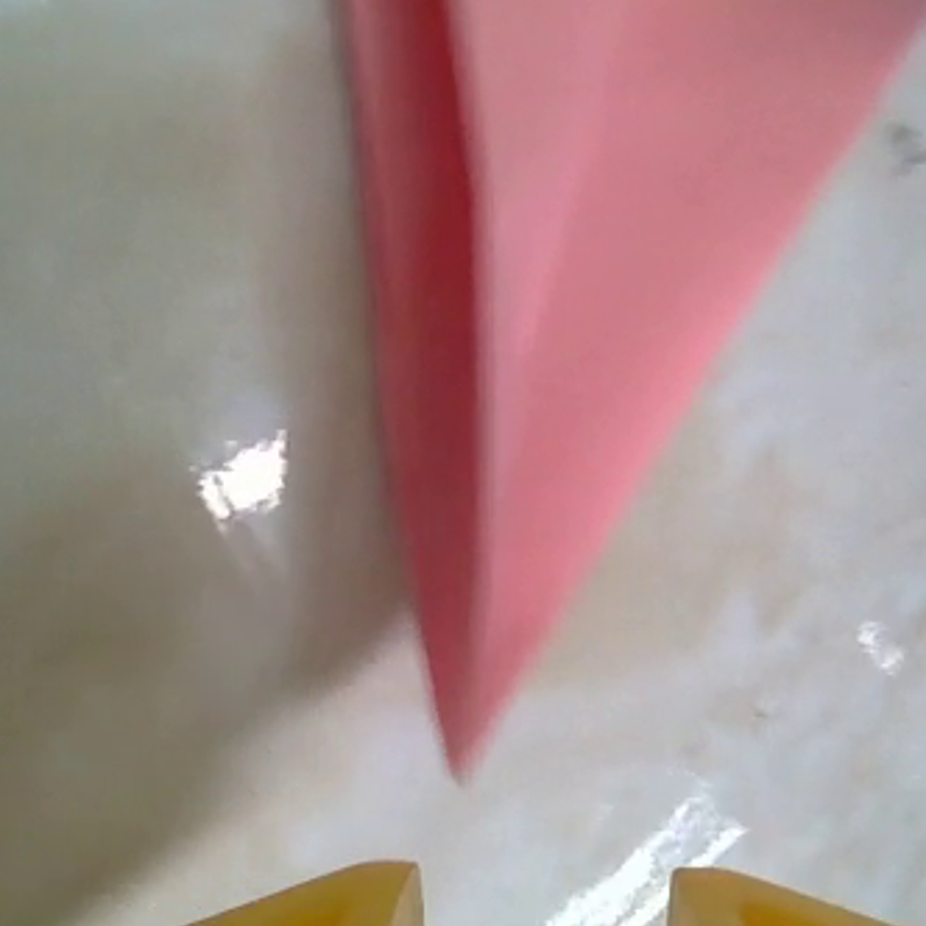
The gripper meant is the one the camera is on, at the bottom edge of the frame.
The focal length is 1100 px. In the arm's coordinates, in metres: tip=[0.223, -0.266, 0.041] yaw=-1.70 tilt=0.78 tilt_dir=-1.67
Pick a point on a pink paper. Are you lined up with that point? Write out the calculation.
Pink paper: pixel (623, 46)
Spot straight below the gripper: (358, 773)
Offset right in the picture ≈ 0.034 m
Offset up in the picture ≈ 0.068 m
Picture right, in the arm's axes = (cos(yaw), sin(yaw)) = (cos(-1.70), sin(-1.70)) = (-0.129, -0.992)
Picture up, in the arm's axes = (-sin(yaw), cos(yaw)) = (0.992, -0.129)
Move = offset right · picture right + offset up · picture up = 0.034 · (-0.129, -0.992) + 0.068 · (0.992, -0.129) = (0.063, -0.043) m
Goal = tip + move = (0.223, -0.266) + (0.063, -0.043) = (0.286, -0.309) m
Distance to move = √(0.063² + (-0.043)²) = 0.076 m
Lined up (within 0.02 m)? 0.076 ≥ 0.02, so no
